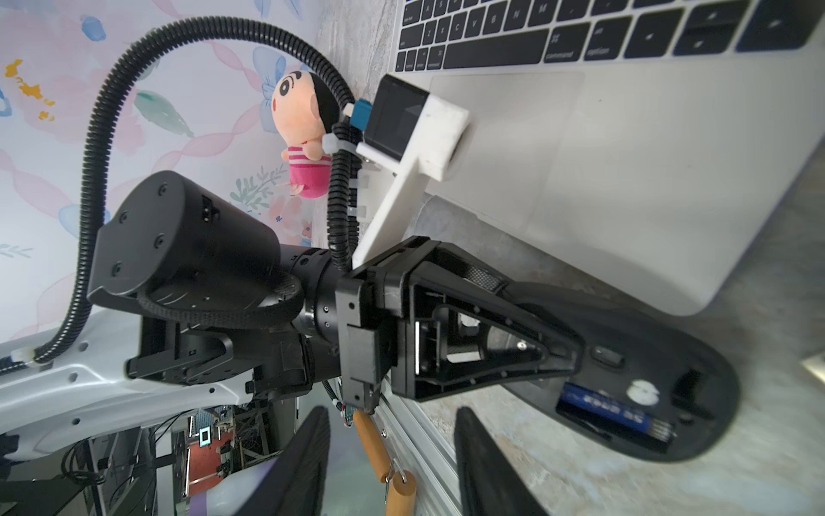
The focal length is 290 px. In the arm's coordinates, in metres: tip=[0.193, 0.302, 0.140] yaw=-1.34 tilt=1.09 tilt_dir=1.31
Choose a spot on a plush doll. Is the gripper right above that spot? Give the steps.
Plush doll: at (305, 106)
Spot straight below the gripper: (533, 374)
Gap right in the image ~ -0.352 m
Gap up in the image ~ 0.243 m
Image right, in the arm's axes = (cos(yaw), sin(yaw)) = (cos(-1.34), sin(-1.34)) = (0.229, -0.973)
Image up, in the arm's axes = (-sin(yaw), cos(yaw)) = (0.973, 0.229)
Move = gap right * image right + gap up * image up = -0.352 * (0.229, -0.973) + 0.243 * (0.973, 0.229) = (0.156, 0.398) m
Target = tip + move = (0.193, 0.302) + (0.156, 0.398) = (0.349, 0.700) m
Length of the move = sqrt(0.156**2 + 0.398**2) = 0.427 m
Lined up (within 0.02 m)? 0.427 >= 0.02, so no
